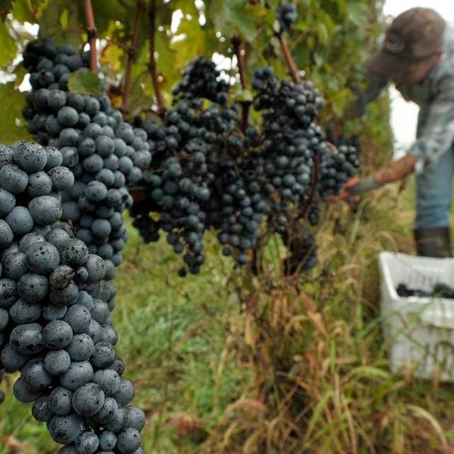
[request] Tell me how long the baseball cap is, end to end. I need it in centimeters. Number only.
[reply] 30
[request] Could you tell me the width of the baseball cap? I need it in centimeters. Number only.
[reply] 17
[request] Camera distance of the baseball cap? I need it in centimeters. Number only.
[reply] 185
